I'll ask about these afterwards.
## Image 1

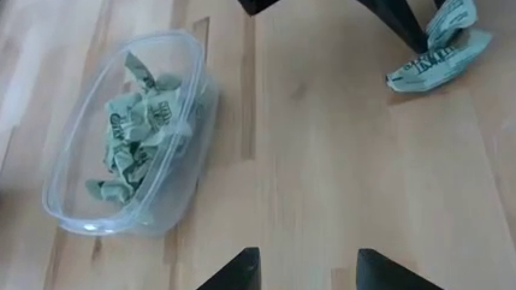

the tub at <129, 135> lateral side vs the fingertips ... left
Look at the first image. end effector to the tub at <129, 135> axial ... 147 mm
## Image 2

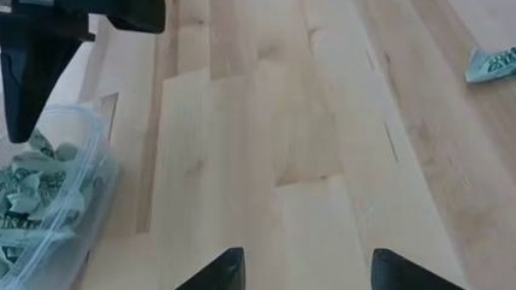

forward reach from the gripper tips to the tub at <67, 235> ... 115 mm
